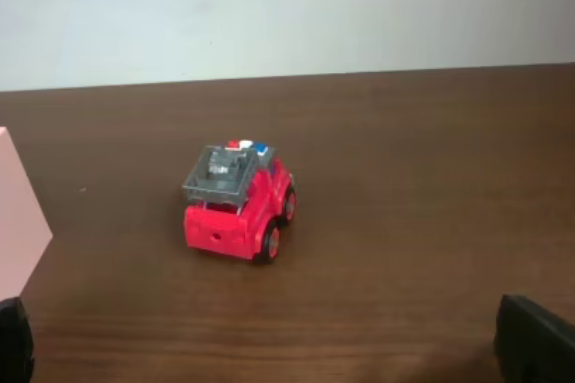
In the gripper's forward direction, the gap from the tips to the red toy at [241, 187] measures 7.5 inches.
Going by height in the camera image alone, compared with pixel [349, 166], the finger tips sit lower.
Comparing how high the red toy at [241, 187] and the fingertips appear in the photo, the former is higher.
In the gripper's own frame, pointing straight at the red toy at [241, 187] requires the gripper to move down.
